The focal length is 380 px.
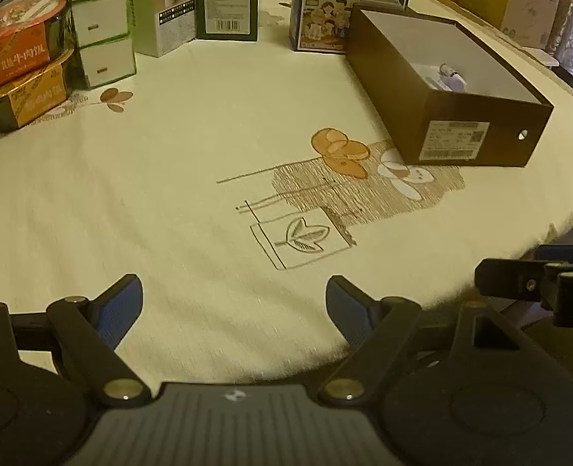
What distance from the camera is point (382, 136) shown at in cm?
53.8

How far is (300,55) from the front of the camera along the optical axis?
0.688 meters

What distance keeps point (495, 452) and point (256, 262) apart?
0.337 meters

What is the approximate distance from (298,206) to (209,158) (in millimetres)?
135

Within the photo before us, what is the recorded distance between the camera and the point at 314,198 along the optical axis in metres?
0.442

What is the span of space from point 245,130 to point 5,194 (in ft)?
1.138

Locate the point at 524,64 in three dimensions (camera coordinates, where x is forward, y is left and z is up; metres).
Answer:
(0.883, -0.736, 0.464)

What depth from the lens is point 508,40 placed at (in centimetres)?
98.7

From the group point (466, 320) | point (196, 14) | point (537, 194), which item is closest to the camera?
point (466, 320)

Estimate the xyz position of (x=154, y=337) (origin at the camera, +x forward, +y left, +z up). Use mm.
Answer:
(315, 115, -97)

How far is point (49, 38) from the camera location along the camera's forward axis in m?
0.426

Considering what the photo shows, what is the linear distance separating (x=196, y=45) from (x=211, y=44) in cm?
3.2

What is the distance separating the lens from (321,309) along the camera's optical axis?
0.353m

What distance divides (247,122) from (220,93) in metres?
0.093

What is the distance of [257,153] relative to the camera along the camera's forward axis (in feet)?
1.593

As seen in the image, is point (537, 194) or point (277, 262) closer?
point (277, 262)

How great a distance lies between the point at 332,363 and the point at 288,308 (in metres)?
0.068

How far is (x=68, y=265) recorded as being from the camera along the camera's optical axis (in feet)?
1.136

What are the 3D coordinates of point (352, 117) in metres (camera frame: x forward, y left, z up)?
(0.562, -0.105, 0.177)

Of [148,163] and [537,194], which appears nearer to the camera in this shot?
[148,163]

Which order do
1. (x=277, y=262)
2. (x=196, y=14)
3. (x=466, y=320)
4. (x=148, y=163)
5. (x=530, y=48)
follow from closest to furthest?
(x=466, y=320)
(x=277, y=262)
(x=148, y=163)
(x=196, y=14)
(x=530, y=48)

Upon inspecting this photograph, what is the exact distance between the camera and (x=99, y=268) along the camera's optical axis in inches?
13.77

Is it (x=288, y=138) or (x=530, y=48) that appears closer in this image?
(x=288, y=138)
